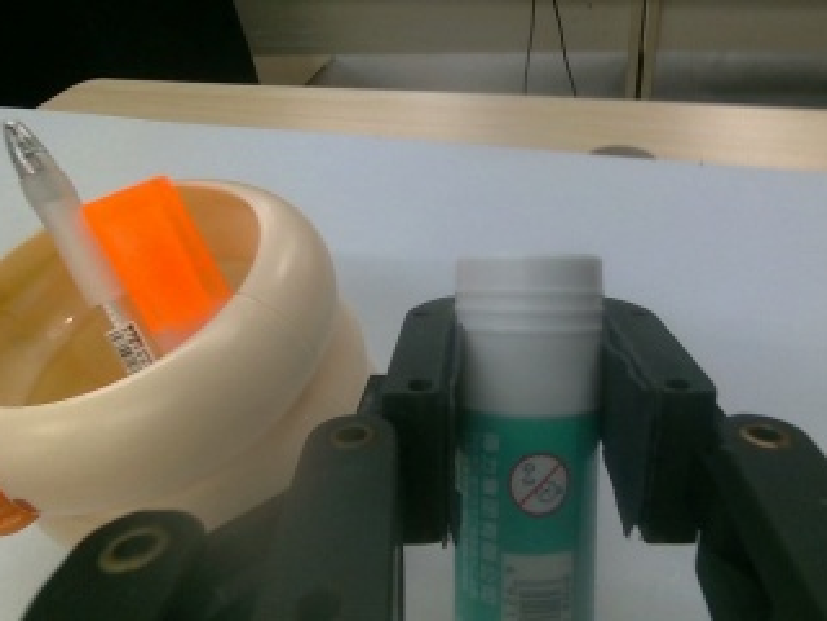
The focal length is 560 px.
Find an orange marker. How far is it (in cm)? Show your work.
Location: (148, 239)
Edges: (121, 280), (200, 237)
Size in the image = √((200 - 121)² + (280 - 237)²) = 90 px
True size ≈ 2.2 cm
Depth = focal length · true size / size in the image = 560 · 2.2 / 90 = 13.7 cm
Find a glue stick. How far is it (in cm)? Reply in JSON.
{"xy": [528, 298], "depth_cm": 9.2}
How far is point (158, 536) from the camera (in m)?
0.058
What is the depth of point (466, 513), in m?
0.095
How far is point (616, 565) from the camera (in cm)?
17.0
